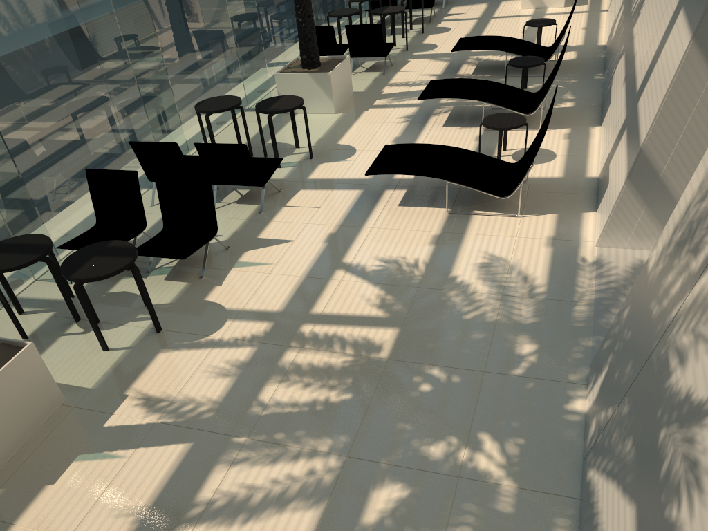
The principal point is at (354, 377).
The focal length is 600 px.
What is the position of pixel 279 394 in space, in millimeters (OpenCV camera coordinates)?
(-617, 139, 5003)

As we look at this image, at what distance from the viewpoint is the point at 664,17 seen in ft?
20.8

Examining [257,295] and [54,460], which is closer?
[54,460]

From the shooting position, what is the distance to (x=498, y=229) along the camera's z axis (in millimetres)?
6710

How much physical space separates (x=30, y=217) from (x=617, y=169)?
6114 mm

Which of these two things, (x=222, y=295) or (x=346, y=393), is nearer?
(x=346, y=393)

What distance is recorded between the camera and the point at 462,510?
13.0ft

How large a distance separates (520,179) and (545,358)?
2542mm

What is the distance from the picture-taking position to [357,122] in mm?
9753

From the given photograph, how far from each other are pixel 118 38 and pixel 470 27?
913 cm

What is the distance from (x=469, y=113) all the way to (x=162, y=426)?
7.39 m

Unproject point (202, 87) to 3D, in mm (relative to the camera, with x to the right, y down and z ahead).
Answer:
(-2361, -4515, 9377)

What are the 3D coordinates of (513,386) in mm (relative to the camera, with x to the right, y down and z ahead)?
(1270, 73, 4803)

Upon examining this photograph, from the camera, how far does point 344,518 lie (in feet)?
13.2

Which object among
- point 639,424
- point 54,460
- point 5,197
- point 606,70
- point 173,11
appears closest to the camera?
point 639,424

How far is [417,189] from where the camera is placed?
7666 mm

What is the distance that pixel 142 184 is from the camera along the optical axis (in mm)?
8362

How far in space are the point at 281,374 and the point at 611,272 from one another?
3355mm

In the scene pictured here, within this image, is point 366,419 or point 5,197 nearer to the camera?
point 366,419

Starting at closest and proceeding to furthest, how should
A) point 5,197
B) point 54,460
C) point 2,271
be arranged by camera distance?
point 54,460
point 2,271
point 5,197

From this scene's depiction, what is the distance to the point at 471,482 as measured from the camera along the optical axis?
4.13 metres

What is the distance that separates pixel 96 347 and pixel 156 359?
702 mm

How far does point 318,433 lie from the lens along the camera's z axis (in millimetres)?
4624
